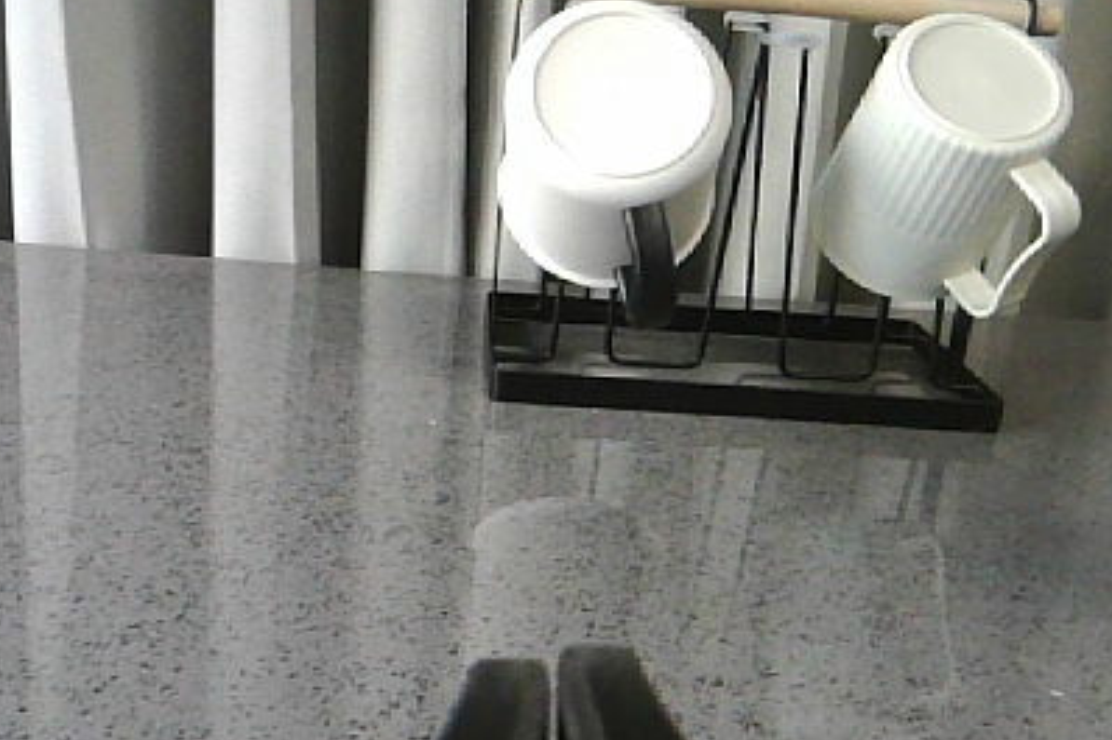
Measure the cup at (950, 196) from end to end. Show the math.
True size ≈ 11.5 cm
Endpoints: (900, 297), (1029, 40)
Apparent size = √((1029 - 900)² + (297 - 40)²) = 288 px
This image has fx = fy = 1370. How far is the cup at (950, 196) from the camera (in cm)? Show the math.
Distance from the camera = focal length · true size / apparent size = 1370 · 11.5 / 288 = 54.7 cm
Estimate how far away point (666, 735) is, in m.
0.096
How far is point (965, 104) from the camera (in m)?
0.533
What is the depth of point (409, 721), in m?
0.348
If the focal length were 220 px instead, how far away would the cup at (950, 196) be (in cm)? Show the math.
Distance from the camera = focal length · true size / apparent size = 220 · 11.5 / 288 = 8.8 cm
